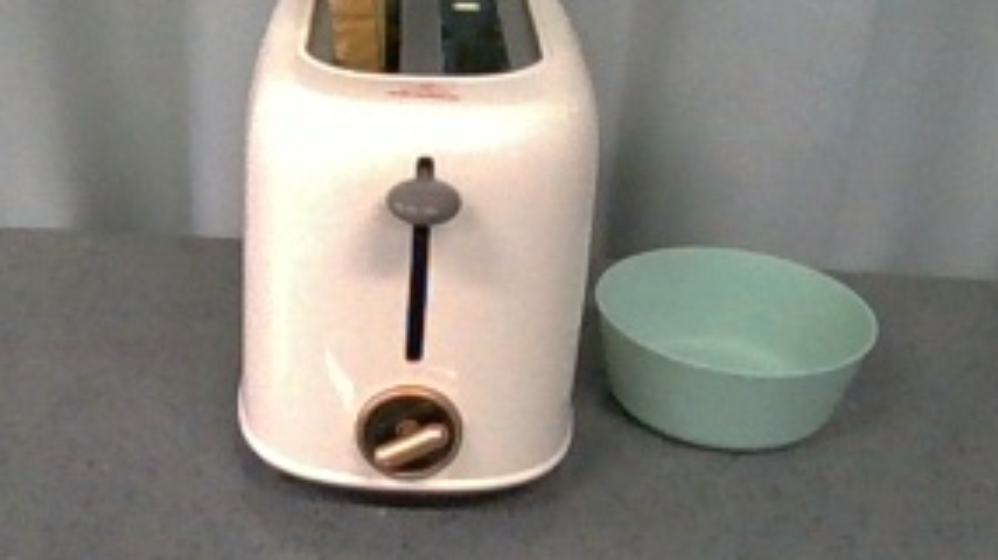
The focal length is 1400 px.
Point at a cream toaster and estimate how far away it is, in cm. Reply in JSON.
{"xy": [421, 194], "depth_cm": 46.0}
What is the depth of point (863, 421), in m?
0.624
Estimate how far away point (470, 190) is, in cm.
47.3
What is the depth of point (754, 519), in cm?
55.6
